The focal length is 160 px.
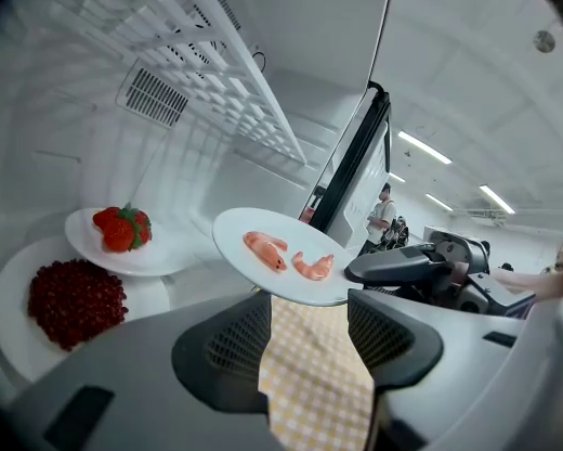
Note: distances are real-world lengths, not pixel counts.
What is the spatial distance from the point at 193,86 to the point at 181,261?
0.668 ft

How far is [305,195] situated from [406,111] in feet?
12.803

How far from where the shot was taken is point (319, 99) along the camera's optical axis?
26.1 centimetres

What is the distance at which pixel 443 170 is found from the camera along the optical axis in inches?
121.16

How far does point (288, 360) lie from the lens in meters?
0.209

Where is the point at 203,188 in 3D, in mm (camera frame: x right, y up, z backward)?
(-168, 76, -334)

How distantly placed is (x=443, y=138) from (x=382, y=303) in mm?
4467

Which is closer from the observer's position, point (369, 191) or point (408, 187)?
point (369, 191)

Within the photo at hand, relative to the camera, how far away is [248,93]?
0.113m

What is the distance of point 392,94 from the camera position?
2.136 meters

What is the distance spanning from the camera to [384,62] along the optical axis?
1598 millimetres

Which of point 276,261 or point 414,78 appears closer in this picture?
point 276,261

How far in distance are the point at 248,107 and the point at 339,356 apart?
0.381 meters

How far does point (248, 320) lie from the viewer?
0.256 ft

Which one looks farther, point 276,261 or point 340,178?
point 340,178

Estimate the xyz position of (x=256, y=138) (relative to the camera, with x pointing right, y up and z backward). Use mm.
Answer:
(-51, 159, -280)

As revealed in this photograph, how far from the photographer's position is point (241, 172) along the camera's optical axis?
0.324m
